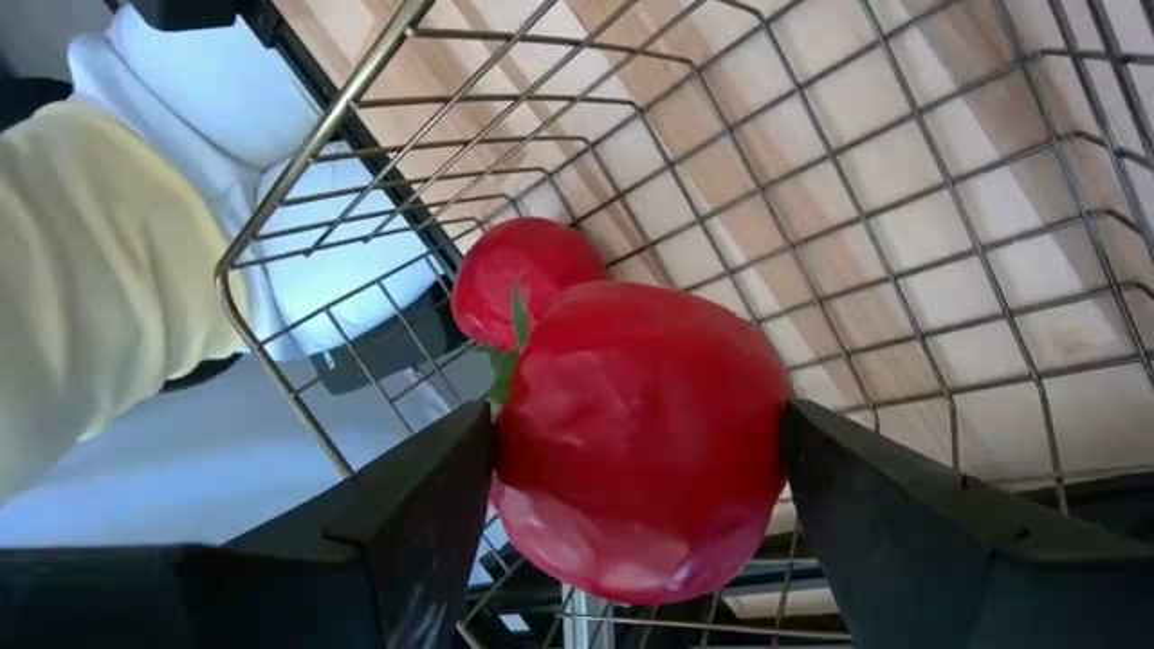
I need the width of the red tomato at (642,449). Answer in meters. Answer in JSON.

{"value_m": 0.051}

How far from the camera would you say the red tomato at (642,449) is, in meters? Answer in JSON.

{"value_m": 0.097}

